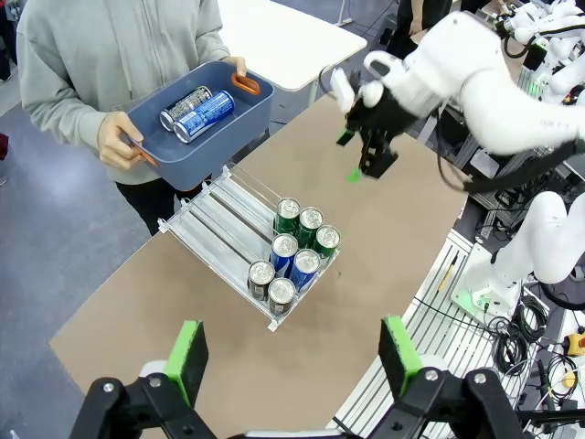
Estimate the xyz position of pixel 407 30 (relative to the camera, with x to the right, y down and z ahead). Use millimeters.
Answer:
(691, -1172, 1697)

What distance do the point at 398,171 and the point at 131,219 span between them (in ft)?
4.896

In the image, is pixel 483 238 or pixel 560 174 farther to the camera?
pixel 483 238

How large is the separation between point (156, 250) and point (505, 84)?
0.786 metres

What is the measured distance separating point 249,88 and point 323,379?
0.652 m

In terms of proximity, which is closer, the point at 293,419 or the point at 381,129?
the point at 381,129

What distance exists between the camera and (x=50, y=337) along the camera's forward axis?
1.329 m

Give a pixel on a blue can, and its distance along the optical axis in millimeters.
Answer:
(207, 115), 641 millimeters

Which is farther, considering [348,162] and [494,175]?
[494,175]

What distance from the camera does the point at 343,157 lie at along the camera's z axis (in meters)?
0.964

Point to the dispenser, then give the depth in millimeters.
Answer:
(215, 220), 806 millimeters

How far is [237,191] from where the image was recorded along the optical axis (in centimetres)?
85.7

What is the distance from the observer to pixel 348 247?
82.1cm

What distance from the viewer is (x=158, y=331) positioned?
0.663 m

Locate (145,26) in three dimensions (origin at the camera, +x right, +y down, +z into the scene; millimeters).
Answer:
(-300, -394, 534)

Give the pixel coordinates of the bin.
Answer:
(248, 110)

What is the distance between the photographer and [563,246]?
0.562m

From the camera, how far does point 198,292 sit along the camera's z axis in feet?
2.363

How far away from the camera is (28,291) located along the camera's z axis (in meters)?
1.422

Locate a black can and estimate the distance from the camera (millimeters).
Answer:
(185, 104), 630 millimeters

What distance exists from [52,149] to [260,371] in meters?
2.306
